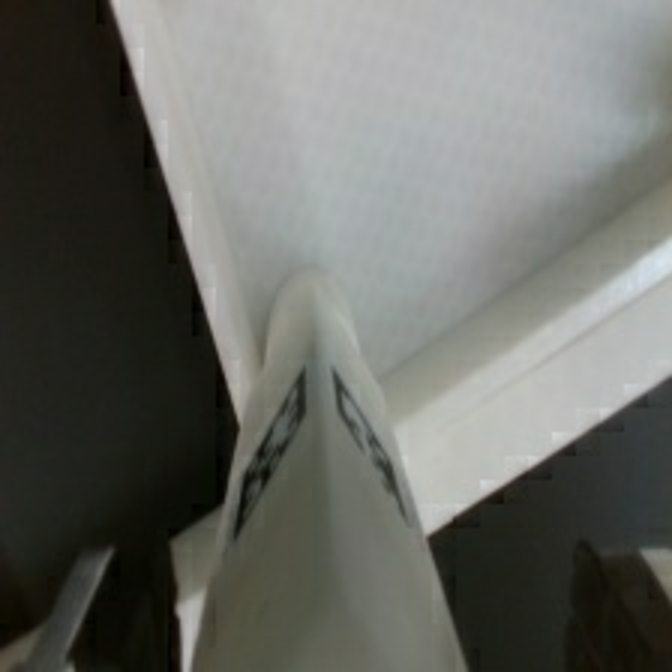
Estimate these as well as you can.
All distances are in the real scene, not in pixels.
Q: I'm wondering how far point <526, 553> is from point <187, 478>.
A: approximately 14.6 cm
Q: Check: point <526, 553> nearer than 9.9 cm to camera?
A: nope
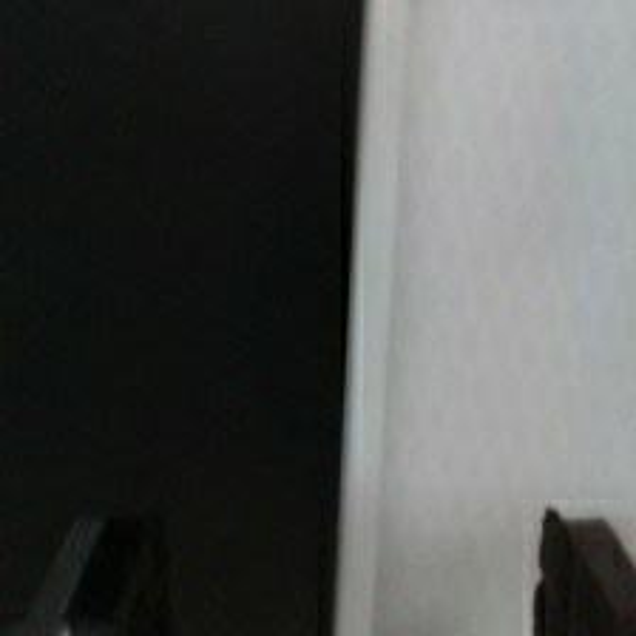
Q: I'm wondering how far point <18, 117> is from point <327, 424>.
A: approximately 9.2 cm
Q: Check: point <225, 72> nearer than 20 cm to camera?
A: yep
